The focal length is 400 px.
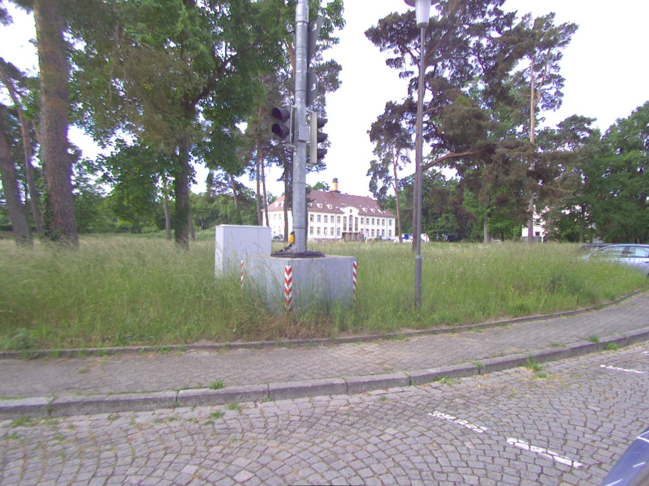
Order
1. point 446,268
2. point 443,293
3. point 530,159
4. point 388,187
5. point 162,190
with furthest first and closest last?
point 388,187, point 162,190, point 530,159, point 446,268, point 443,293

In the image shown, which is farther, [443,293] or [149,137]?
[149,137]

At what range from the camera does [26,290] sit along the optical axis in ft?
17.4

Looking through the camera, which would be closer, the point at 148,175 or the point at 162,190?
the point at 148,175

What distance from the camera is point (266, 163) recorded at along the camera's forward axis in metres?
59.0

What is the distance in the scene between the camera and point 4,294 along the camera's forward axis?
5.28m

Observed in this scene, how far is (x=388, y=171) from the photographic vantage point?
74321mm

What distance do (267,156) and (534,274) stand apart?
45040 mm

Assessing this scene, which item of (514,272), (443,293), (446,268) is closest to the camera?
(443,293)

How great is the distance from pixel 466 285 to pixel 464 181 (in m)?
14.2

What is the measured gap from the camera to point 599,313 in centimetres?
808

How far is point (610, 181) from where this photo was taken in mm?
69729

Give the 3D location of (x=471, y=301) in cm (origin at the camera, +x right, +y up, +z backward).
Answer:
(260, -99, -711)

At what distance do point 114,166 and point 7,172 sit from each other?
3.78 meters

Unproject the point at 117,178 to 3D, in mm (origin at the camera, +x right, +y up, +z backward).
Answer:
(-8533, 2570, -16600)

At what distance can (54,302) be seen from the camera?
212 inches

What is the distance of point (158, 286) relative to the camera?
19.8ft

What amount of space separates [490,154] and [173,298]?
1771 centimetres

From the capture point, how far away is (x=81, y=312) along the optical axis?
5.45 meters

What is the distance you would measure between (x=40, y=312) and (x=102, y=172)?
39.0 feet

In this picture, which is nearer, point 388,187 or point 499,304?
point 499,304

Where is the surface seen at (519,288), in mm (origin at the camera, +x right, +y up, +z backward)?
(4008, -900, -8273)

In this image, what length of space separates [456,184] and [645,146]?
3046 inches
